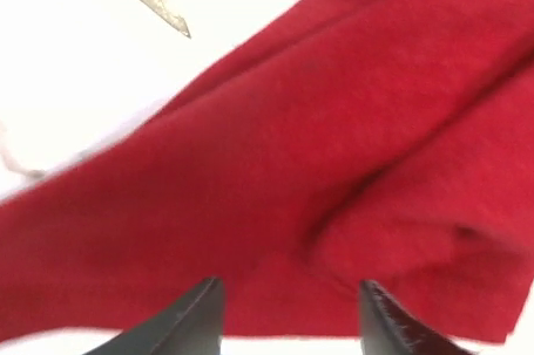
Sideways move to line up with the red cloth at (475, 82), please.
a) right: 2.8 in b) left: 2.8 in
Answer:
a)
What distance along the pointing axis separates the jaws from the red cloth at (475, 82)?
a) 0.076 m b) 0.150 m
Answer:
a)
